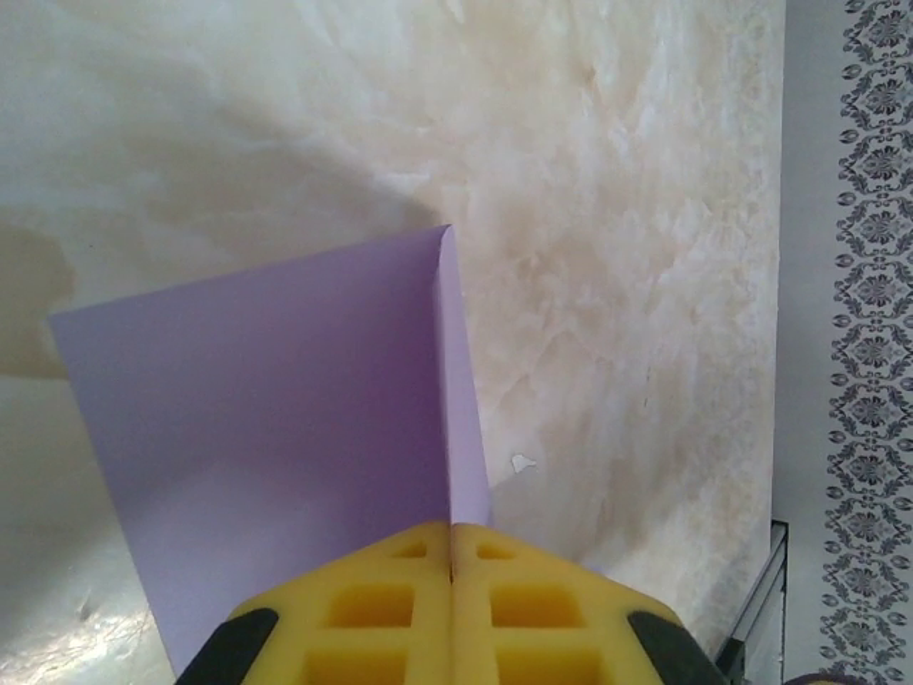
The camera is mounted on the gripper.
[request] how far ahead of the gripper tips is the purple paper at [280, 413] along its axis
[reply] 3.3 cm
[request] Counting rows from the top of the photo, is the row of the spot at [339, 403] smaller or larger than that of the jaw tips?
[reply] Smaller
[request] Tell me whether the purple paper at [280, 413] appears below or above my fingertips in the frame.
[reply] Above
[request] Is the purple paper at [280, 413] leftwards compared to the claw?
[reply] Yes
